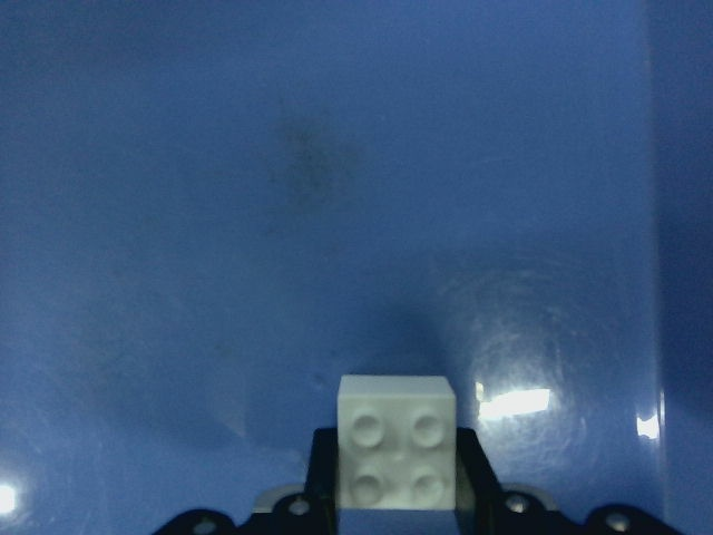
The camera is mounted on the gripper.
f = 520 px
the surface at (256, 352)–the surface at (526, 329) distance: 8.4 centimetres
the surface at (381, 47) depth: 15.4 centimetres
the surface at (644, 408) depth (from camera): 16.8 centimetres
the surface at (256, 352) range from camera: 15.6 centimetres
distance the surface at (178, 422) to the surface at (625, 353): 14.2 centimetres
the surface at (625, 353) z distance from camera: 16.6 centimetres
